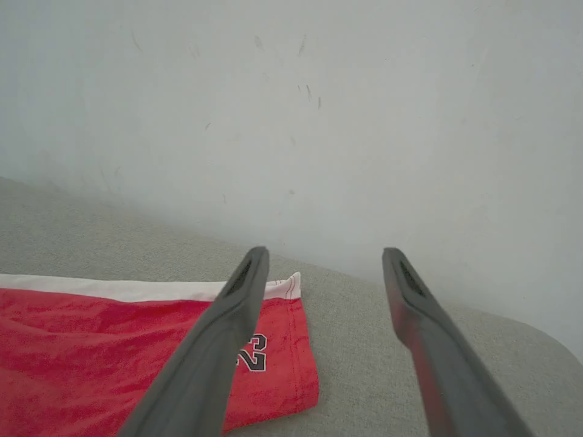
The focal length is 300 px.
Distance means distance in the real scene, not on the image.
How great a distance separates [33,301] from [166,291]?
10.4 cm

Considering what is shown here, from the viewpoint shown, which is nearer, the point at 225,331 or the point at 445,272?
the point at 225,331

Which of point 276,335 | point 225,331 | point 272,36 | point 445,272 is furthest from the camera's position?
point 445,272

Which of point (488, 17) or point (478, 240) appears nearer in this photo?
point (488, 17)

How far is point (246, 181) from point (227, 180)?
0.04 meters

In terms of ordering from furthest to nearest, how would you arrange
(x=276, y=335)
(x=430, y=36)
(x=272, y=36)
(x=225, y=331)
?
(x=272, y=36), (x=430, y=36), (x=276, y=335), (x=225, y=331)

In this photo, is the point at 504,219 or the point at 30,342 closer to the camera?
the point at 30,342

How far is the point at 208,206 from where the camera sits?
0.58 metres

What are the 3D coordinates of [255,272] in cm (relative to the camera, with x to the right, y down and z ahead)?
(-1.1, 1.7, 9.4)

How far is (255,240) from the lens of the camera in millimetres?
588

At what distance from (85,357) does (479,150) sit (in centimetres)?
48.8

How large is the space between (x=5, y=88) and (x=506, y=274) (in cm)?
97.1

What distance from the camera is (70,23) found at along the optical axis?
49.0 cm

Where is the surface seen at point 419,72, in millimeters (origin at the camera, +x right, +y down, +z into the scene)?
(166, -191, 372)

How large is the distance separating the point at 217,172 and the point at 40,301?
320 millimetres

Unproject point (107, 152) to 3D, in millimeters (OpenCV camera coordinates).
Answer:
(-343, -125, 595)

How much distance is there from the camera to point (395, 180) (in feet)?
1.48

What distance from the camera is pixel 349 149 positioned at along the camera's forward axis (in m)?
0.45

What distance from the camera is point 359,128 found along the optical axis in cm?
43.1

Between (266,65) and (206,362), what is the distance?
17.26 inches

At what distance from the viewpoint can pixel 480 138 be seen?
15.17 inches

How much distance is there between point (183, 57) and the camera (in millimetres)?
460

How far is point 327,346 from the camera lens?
0.969 feet
